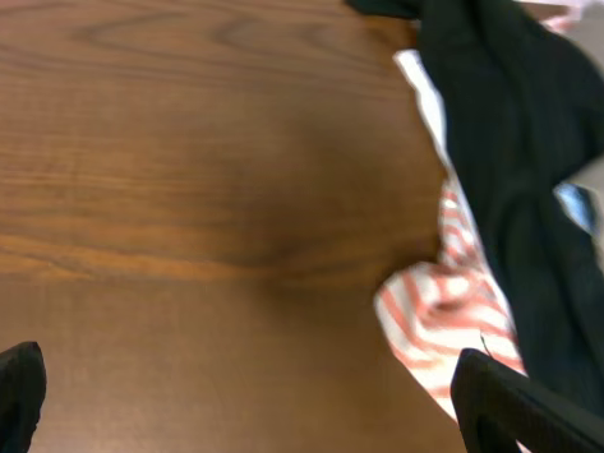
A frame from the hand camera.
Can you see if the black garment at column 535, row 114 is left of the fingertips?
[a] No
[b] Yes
a

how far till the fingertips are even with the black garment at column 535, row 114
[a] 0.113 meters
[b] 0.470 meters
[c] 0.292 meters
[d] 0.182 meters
c

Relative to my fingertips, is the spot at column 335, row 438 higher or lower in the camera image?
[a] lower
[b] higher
a

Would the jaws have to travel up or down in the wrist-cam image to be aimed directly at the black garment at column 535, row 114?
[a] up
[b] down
a

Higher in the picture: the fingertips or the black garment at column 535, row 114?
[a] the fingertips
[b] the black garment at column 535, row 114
b

